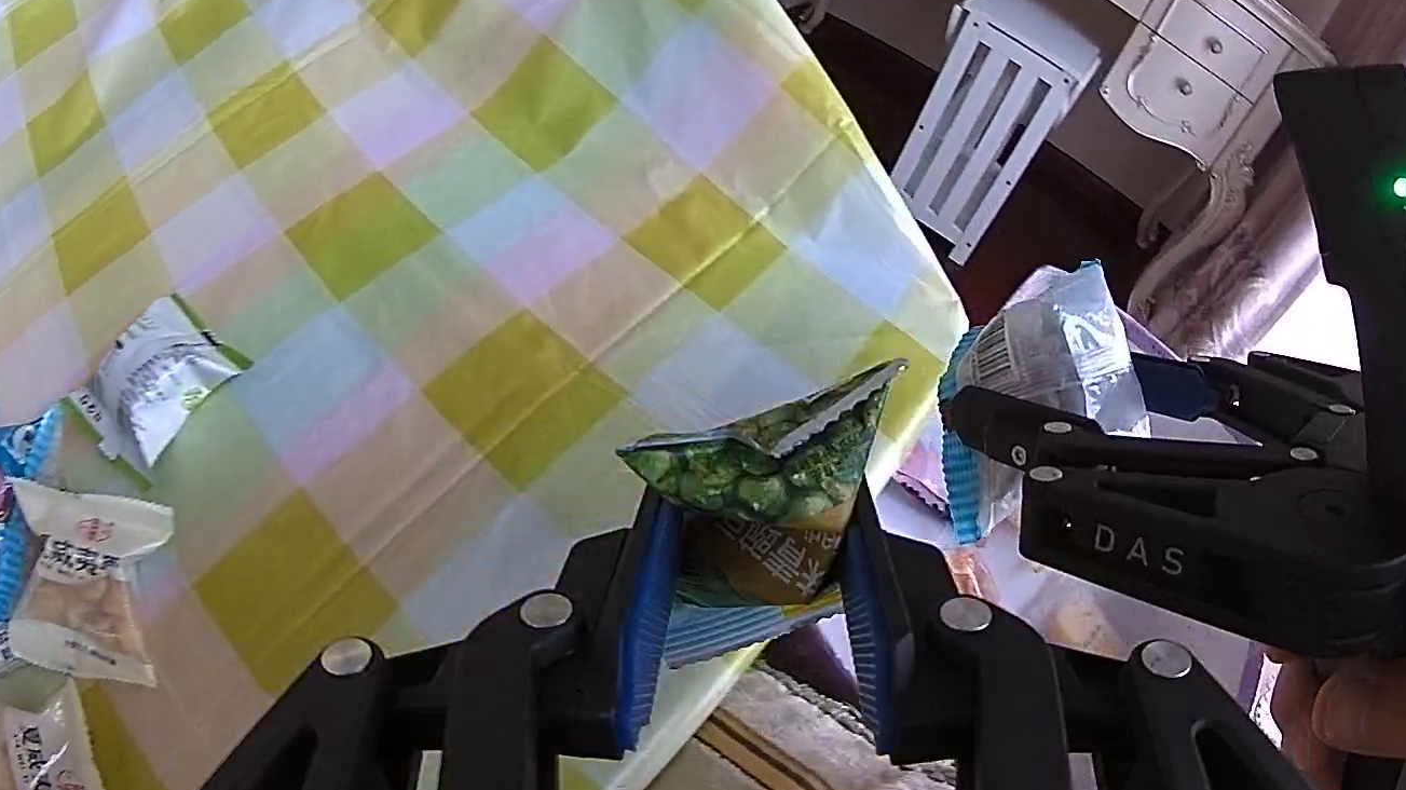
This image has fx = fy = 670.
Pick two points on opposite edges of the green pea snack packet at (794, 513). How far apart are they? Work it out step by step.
Real size: about 3.1 cm
Edge pixels: (763, 412), (819, 590)
Apparent size = sqrt((819 - 763)^2 + (590 - 412)^2) = 187 px
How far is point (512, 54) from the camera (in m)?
0.308
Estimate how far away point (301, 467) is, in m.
0.185
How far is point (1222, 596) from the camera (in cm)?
8.9
